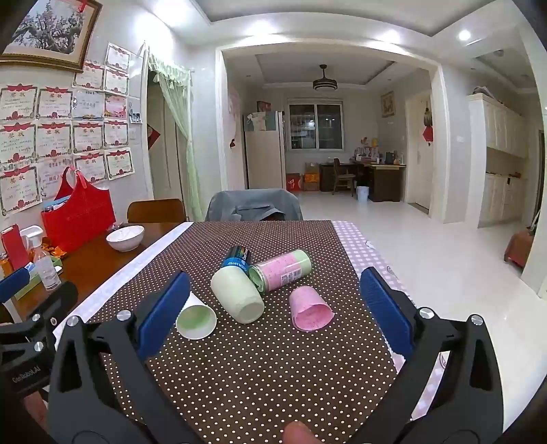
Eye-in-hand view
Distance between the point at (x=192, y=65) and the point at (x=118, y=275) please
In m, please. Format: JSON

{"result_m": 2.66}

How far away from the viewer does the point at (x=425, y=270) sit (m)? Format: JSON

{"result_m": 1.52}

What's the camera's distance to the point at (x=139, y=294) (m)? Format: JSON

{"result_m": 0.41}

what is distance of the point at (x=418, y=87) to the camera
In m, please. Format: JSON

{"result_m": 2.55}

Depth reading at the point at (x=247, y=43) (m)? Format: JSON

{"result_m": 1.97}

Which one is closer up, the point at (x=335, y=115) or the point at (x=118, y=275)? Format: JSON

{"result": "point at (x=118, y=275)"}

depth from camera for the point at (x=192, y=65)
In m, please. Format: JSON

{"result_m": 2.08}

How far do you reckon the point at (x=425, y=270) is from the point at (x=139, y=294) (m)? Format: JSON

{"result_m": 2.08}

